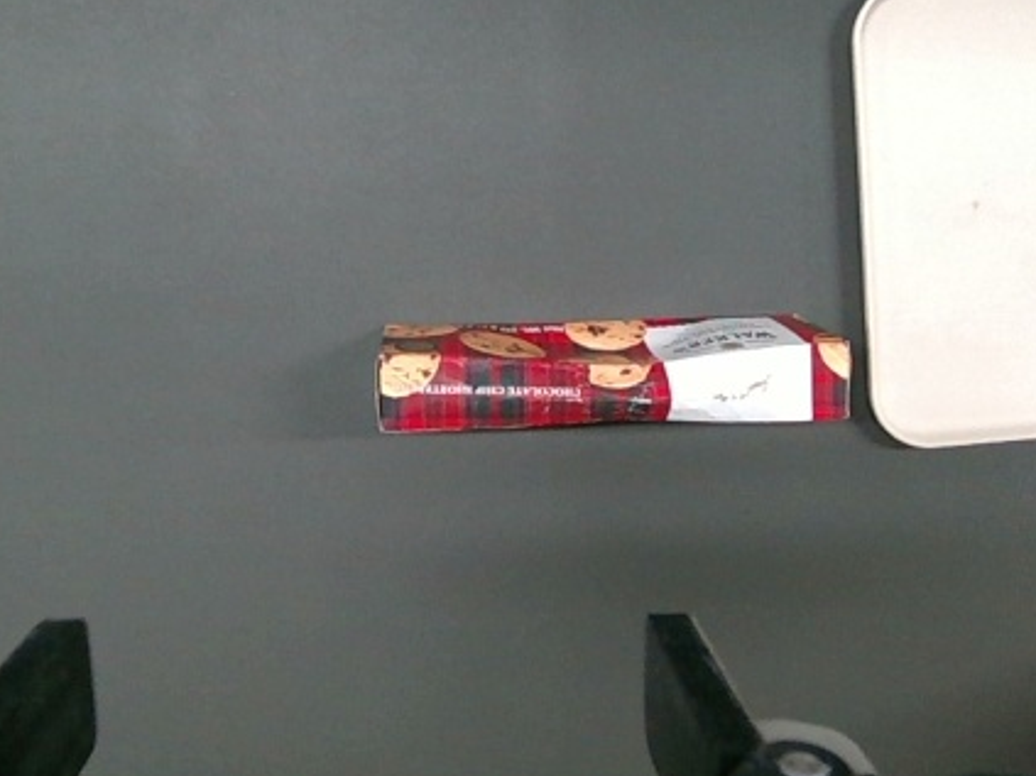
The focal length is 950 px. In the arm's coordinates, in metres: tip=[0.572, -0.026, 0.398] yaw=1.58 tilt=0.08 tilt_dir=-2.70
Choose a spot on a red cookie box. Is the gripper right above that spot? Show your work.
Red cookie box: pixel (704, 365)
Where the gripper would land: (425, 366)
Gap right in the picture ≈ 0.137 m
Gap up in the picture ≈ 0.000 m
Picture right, in the arm's axes = (cos(yaw), sin(yaw)) = (cos(1.58), sin(1.58)) = (-0.009, 1.000)
Picture up, in the arm's axes = (-sin(yaw), cos(yaw)) = (-1.000, -0.009)
Move = gap right × picture right + gap up × picture up = 0.137 × (-0.009, 1.000) + 0.000 × (-1.000, -0.009) = (-0.001, 0.137) m
Target = tip + move = (0.572, -0.026) + (-0.001, 0.137) = (0.571, 0.111) m
Distance to move = √((-0.001)² + 0.137²) = 0.137 m
Lined up (within 0.02 m)? 0.137 ≥ 0.02, so no
